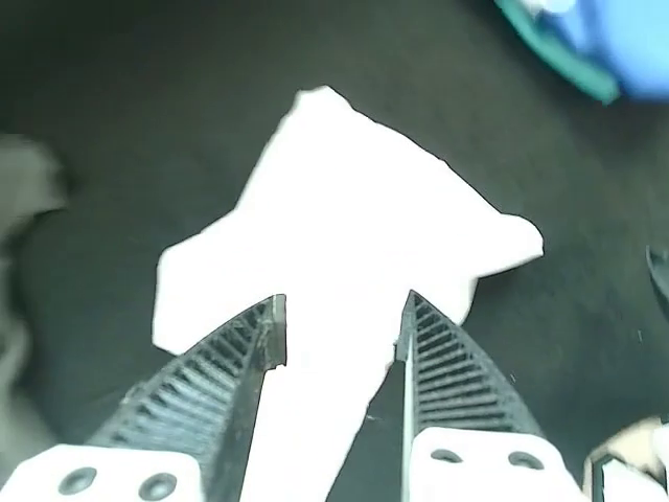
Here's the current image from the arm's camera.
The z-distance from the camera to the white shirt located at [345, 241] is 0.325 meters.
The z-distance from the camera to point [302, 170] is 0.342 meters.
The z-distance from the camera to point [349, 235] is 0.325 meters.
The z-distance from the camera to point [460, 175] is 0.324 meters.
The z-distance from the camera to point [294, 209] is 0.337 meters.
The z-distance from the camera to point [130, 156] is 0.370 meters.
